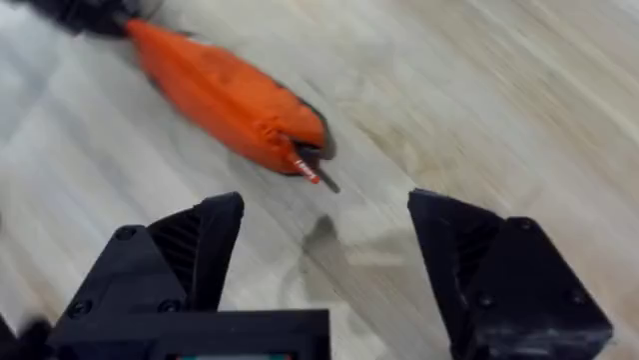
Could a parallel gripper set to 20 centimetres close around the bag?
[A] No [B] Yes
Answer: B
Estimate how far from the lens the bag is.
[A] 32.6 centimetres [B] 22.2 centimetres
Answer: A
